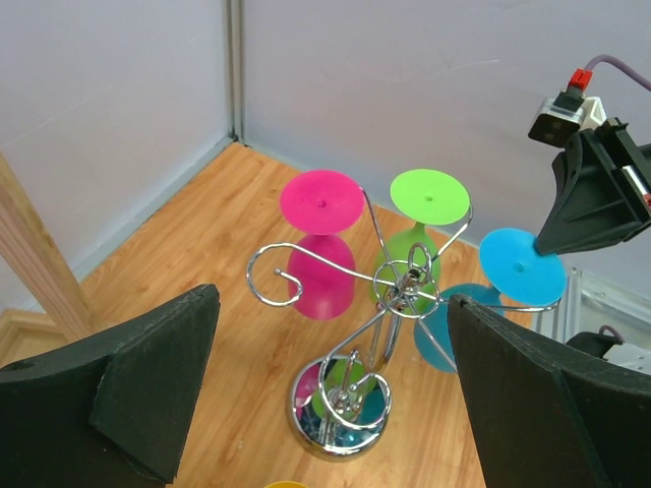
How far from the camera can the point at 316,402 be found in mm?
549

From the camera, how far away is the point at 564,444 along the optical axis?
0.07 meters

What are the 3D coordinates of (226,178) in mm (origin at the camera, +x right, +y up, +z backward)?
(-218, 143, -822)

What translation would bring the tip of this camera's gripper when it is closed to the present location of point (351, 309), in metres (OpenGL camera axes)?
(0.034, -0.087, -0.529)

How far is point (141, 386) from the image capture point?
0.09 metres

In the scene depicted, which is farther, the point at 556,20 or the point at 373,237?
the point at 373,237

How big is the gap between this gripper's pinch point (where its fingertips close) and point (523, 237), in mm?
275

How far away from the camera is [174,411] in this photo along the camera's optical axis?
11.2cm

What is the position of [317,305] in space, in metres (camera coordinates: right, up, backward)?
(-0.015, -0.064, -0.439)

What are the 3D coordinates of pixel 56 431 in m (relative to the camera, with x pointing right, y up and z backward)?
(-0.045, -0.030, -0.064)

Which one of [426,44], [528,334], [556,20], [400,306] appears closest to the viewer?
[528,334]

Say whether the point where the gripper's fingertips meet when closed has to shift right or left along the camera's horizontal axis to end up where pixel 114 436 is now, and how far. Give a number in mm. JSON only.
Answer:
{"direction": "left", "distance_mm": 44}

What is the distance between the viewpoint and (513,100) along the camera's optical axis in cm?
64.0

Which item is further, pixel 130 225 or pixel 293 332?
pixel 130 225

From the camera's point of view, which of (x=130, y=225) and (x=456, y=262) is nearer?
(x=130, y=225)

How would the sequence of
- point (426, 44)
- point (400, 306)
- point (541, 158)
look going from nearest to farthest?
1. point (400, 306)
2. point (426, 44)
3. point (541, 158)

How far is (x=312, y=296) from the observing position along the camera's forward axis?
43.1 cm

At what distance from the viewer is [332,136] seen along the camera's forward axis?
843mm

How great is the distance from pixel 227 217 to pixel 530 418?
0.72m

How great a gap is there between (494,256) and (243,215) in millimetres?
535

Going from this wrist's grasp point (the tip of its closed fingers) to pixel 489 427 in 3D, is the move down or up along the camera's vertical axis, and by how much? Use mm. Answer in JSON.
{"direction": "down", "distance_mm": 31}

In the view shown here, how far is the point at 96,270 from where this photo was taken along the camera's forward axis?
64.7 cm

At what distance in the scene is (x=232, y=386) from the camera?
56.8 centimetres

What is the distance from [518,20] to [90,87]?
61.1 centimetres

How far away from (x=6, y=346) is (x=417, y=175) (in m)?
0.58

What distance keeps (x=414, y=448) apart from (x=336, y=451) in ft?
0.38

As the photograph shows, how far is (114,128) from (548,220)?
2.003 feet
